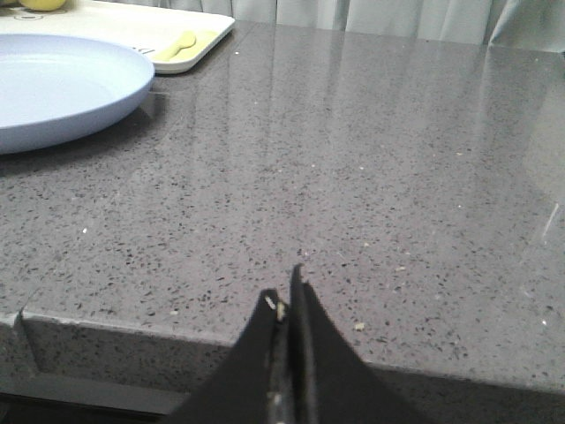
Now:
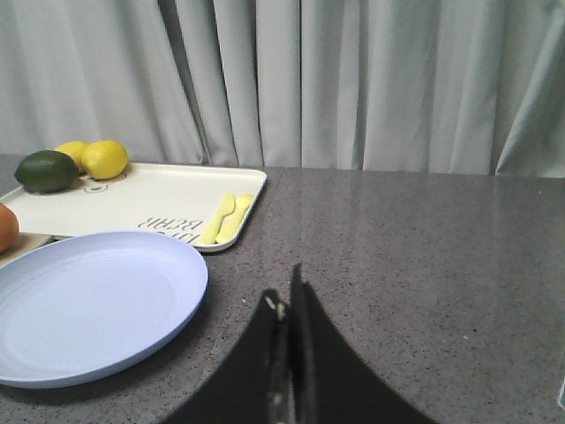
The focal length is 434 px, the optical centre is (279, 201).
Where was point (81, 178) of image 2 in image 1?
[11, 9]
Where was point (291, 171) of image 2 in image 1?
[263, 25]
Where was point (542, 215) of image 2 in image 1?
[538, 77]
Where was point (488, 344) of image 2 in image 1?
[484, 162]
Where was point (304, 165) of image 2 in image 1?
[279, 22]
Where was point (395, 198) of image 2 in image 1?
[381, 53]
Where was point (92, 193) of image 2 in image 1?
[24, 20]
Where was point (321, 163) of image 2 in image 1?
[299, 20]
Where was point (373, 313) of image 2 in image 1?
[353, 132]
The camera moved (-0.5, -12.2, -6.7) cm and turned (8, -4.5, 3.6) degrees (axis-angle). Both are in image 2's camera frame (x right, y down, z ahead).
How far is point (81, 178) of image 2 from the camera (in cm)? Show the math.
Match in image 1: (11, 9)
Lens distortion: small
Corrected for the turn = (11, 9) rotated by (-8, 4.5, -3.6) degrees = (58, 98)
Disparity in y = 98 − 178 = -80 px
Pixels from centre = 98 − 201 = -103 px
Depth = (focal length × move down − pixels from centre × move ahead) ÷ disparity = (434 × (-12.2) − (-103) × (-6.7)) ÷ (-80) = (-5294.8 − 690.1) ÷ (-80) = -5984.9 ÷ (-80) = 74.8 cm
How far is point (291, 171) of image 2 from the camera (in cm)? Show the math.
Match in image 1: (263, 25)
Lens distortion: small
Corrected for the turn = (263, 25) rotated by (-8, 4.5, -3.6) degrees = (288, 93)
Disparity in y = 93 − 171 = -78 px
Pixels from centre = 93 − 201 = -108 px
Depth = (focal length × move down − pixels from centre × move ahead) ÷ disparity = (434 × (-12.2) − (-108) × (-6.7)) ÷ (-78) = (-5294.8 − 723.6) ÷ (-78) = -6018.4 ÷ (-78) = 77.2 cm
